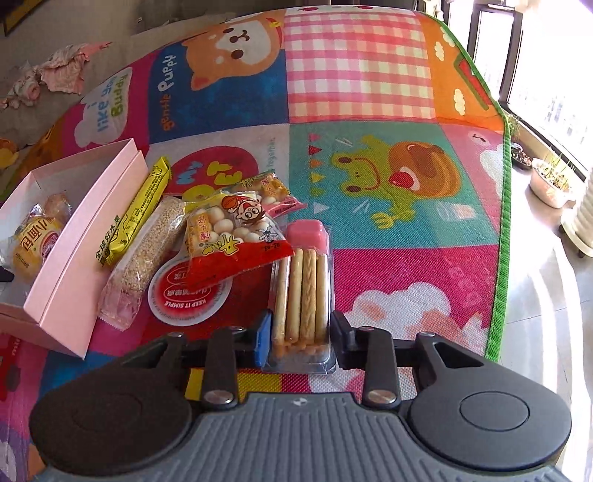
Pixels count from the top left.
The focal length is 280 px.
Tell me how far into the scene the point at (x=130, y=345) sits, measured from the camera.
16.0 centimeters.
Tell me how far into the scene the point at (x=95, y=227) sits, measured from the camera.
17.2 centimeters.
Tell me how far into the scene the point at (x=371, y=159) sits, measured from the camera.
28.2 centimeters.
